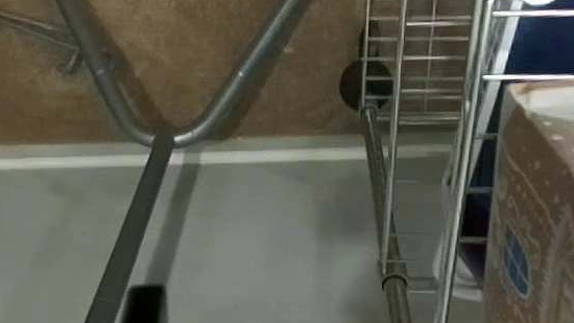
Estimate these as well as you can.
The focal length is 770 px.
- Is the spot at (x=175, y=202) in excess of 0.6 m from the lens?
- Yes
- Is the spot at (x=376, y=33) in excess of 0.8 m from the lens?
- Yes
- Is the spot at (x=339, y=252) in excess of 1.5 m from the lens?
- No
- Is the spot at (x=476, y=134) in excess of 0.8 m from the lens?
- No
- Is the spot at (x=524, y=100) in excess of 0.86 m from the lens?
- No
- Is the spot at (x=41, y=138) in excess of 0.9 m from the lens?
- Yes
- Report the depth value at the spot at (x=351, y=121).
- 1.47 m
